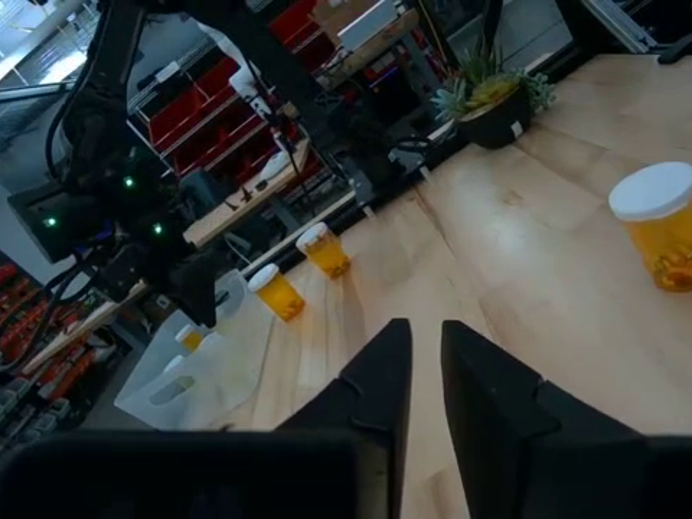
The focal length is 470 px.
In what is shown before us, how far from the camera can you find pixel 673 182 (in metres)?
0.235

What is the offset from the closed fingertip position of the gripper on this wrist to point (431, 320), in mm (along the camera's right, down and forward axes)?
(55, 34, 299)

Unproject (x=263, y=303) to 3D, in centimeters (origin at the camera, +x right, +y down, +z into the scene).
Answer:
(-11.4, 6.2, 66.6)

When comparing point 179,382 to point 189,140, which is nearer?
point 179,382

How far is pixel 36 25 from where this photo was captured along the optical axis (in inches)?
172.26

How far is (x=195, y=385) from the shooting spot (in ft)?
1.766

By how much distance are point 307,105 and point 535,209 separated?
1.231ft

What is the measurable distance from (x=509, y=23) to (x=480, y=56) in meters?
0.080

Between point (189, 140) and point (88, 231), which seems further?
point (189, 140)

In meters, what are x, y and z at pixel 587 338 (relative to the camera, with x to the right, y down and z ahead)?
(0.153, 0.050, 0.280)

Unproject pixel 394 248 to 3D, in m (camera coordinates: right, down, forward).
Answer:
(0.062, -0.013, 0.584)

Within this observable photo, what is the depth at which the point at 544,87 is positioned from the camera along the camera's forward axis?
1.998ft

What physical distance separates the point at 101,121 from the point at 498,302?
442 millimetres

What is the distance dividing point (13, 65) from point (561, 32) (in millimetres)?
5045

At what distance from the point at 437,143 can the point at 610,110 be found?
28.3cm

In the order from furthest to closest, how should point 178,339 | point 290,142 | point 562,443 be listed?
point 290,142, point 178,339, point 562,443

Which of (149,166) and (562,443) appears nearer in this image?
(562,443)

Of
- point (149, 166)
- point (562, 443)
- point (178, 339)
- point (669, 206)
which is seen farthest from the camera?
point (178, 339)

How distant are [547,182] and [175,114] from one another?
11.872 ft

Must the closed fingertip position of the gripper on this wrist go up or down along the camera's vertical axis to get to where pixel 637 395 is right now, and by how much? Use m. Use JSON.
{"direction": "down", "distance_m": 0.051}

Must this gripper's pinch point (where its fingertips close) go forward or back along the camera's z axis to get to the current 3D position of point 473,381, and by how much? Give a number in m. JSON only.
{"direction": "back", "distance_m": 0.030}

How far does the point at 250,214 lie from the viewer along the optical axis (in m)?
2.302

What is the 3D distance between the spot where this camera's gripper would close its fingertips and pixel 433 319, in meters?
0.306

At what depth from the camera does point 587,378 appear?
0.257m

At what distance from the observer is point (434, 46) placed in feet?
8.276

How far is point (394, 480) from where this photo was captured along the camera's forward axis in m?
0.067

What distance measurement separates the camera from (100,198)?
518 mm
